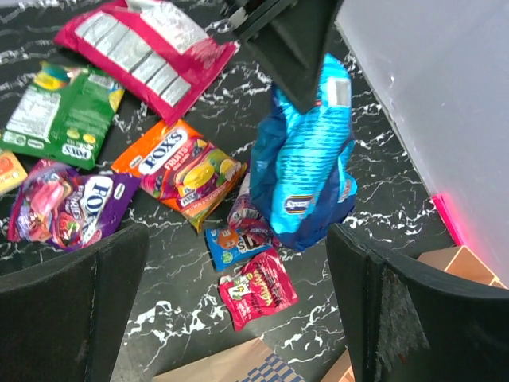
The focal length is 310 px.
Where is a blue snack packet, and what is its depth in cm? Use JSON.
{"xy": [303, 190], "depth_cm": 24.6}
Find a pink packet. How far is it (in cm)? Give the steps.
Pixel: (260, 290)
Opposite edges: (225, 303), (287, 274)
Size in pixels = √((287 - 225)² + (303 - 274)²) = 68 px
True size ≈ 10.1 cm
Depth = focal length · true size / size in pixels = 310 · 10.1 / 68 = 46.0 cm
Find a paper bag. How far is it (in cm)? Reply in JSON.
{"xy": [248, 362], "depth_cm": 37.3}
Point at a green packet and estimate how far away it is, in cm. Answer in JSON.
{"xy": [59, 122], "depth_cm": 46.4}
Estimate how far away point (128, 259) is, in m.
0.123
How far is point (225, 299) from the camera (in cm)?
44.2
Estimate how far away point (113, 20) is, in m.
0.505
